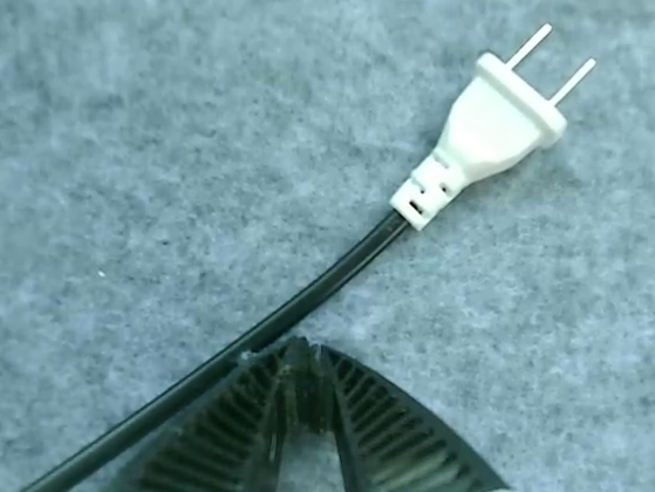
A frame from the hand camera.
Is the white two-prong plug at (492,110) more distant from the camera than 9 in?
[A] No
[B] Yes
[A]
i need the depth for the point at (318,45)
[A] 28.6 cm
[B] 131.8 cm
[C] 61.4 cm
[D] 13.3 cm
[D]
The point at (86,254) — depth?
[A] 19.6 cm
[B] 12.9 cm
[B]
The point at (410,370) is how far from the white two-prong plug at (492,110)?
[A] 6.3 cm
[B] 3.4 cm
[A]
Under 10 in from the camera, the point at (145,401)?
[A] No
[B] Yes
[B]
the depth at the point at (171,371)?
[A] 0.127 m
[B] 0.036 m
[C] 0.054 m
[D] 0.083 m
[A]
